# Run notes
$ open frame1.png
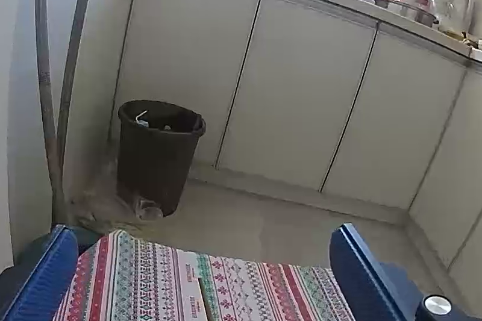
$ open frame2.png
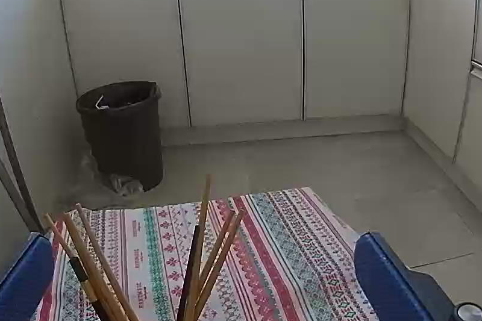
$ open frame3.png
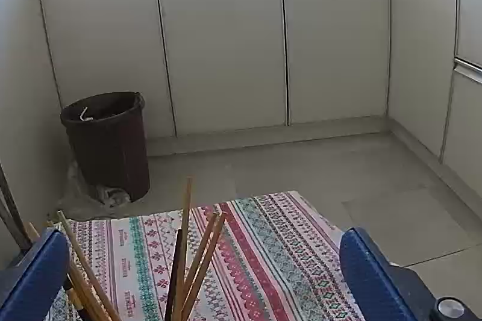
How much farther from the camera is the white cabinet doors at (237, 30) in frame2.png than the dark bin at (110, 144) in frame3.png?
15.7 cm

